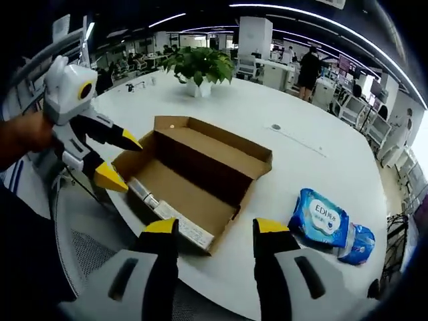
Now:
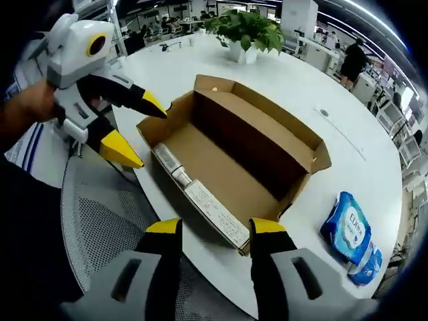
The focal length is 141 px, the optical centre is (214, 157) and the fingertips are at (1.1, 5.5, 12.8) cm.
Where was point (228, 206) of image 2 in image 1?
[190, 217]
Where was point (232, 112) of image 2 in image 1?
[186, 145]
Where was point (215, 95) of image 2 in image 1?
[172, 132]
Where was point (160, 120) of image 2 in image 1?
[134, 154]
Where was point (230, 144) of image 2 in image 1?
[188, 170]
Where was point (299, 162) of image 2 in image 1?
[245, 173]
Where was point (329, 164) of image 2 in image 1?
[270, 168]
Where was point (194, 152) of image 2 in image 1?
[159, 182]
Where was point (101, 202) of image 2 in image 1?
[89, 235]
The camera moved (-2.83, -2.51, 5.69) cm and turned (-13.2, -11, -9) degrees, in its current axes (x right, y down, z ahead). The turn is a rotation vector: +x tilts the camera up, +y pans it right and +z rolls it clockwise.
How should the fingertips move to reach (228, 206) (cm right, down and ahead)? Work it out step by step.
Same point in image 1: (190, 217)
Lens distortion: too large to triangulate
Depth by eye ≈ 24.6 cm
Right of the camera ≈ 2.5 cm
Down from the camera ≈ 8.8 cm
Offset = (right, down, depth) - fingertips = (2.5, 8.8, 24.6) - (1.1, 5.5, 12.8) = (1.4, 3.3, 11.8) cm
Between the fingers? no
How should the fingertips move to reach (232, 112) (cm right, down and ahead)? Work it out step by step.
Same point in image 1: (186, 145)
Lens distortion: too large to triangulate
Depth by eye ≈ 25.1 cm
Right of the camera ≈ 3.3 cm
Down from the camera ≈ -8.4 cm
Offset = (right, down, depth) - fingertips = (3.3, -8.4, 25.1) - (1.1, 5.5, 12.8) = (2.2, -13.9, 12.3) cm
Between the fingers? no
